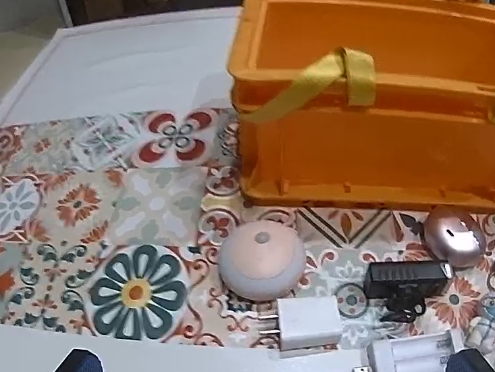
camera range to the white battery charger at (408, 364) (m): 0.300
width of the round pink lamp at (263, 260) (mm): 71
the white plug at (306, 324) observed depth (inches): 12.0
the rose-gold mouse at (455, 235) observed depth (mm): 339
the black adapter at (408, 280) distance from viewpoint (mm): 317
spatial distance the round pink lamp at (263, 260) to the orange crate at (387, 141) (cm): 14.2
